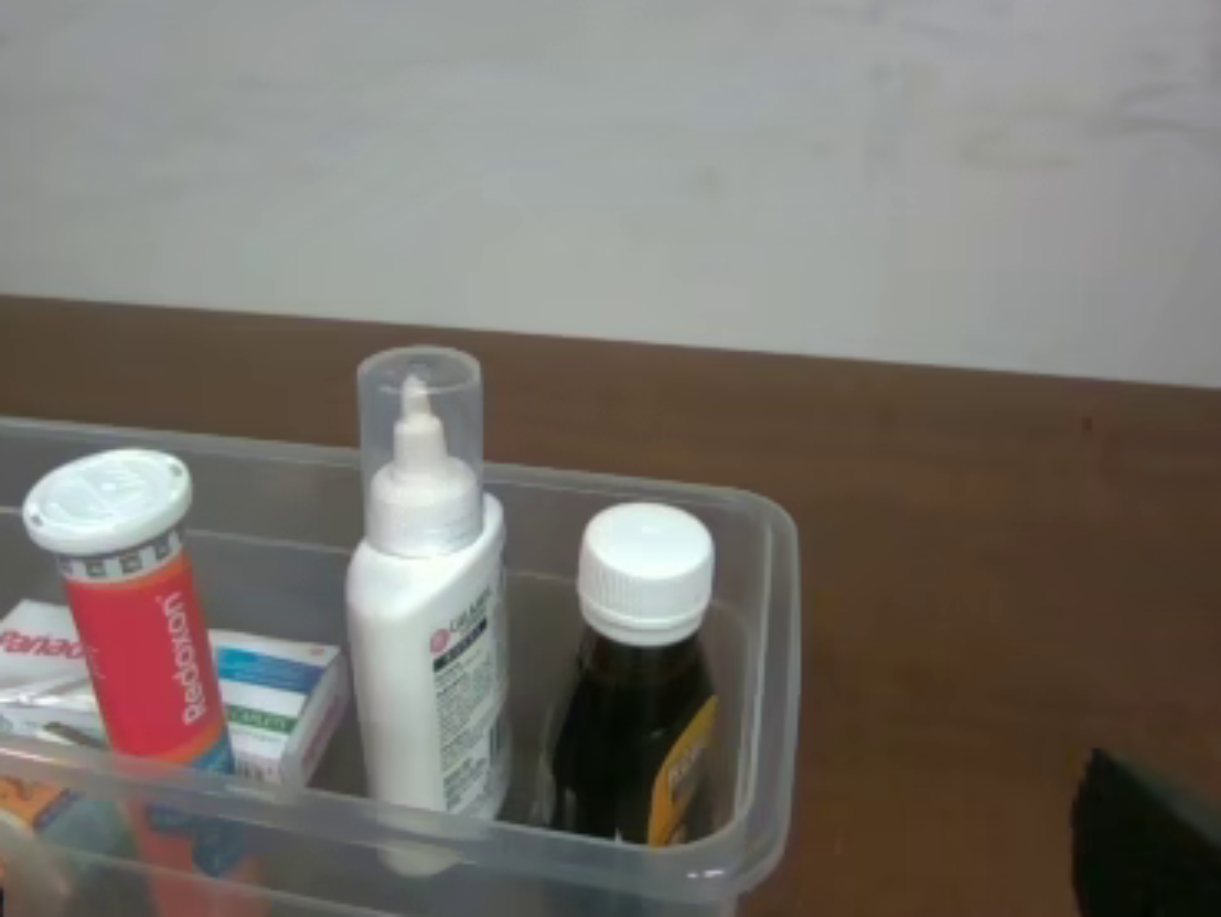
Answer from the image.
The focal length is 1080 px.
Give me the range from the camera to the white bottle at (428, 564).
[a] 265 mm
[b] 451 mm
a

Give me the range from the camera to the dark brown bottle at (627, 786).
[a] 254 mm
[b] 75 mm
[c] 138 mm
a

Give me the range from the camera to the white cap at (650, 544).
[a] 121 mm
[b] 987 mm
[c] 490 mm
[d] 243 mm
d

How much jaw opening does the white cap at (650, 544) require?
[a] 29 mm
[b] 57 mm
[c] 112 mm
a

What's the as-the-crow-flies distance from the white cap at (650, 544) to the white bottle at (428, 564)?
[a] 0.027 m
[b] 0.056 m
b

